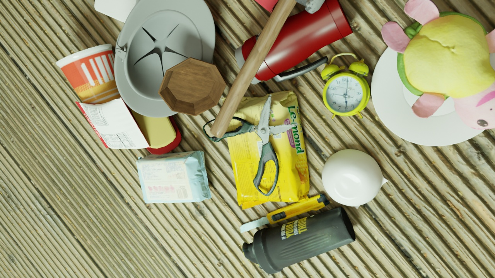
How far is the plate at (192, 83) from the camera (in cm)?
70.8
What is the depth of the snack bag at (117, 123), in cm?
77.2
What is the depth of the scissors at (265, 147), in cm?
68.4
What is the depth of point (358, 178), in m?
0.653
